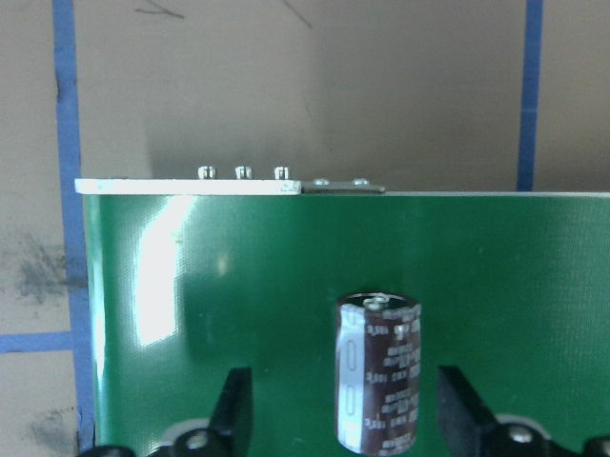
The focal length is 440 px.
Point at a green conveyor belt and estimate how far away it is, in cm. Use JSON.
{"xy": [238, 285], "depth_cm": 16.7}
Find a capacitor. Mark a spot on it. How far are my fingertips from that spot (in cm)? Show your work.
Where the fingertips would meet: at (341, 388), depth ≈ 16.0 cm
Capacitor: at (378, 372), depth ≈ 15.4 cm
Forward = object depth - fingertip depth = 15.4 - 16.0 = -0.6 cm
Right of the fingertips ≈ 1.2 cm
Down from the fingertips ≈ -0.8 cm
Total distance = sqrt(forward^2 + right^2 + down^2) = sqrt((-0.6)^2 + 1.2^2 + (-0.8)^2) = 1.6 cm
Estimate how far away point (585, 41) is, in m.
0.244
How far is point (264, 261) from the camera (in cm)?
16.7
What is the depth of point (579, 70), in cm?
24.5
